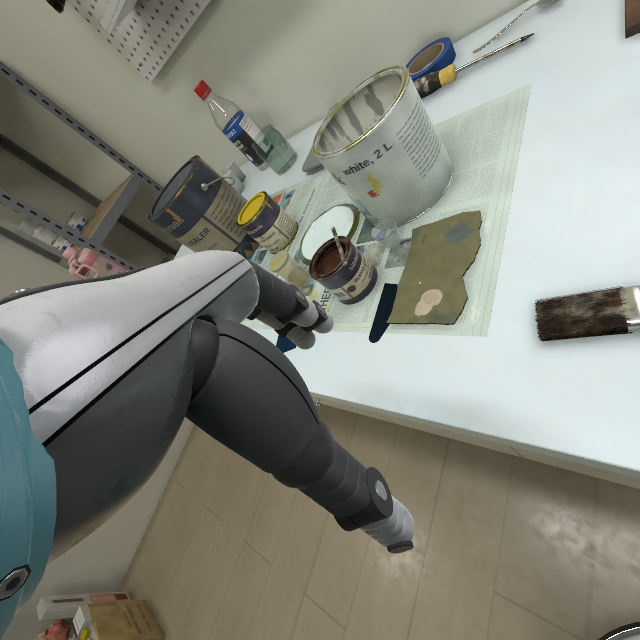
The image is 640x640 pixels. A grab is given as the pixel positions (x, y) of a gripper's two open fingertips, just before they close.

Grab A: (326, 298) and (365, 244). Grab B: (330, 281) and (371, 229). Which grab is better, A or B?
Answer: A

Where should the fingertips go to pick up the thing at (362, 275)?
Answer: [[318, 292], [364, 244]]

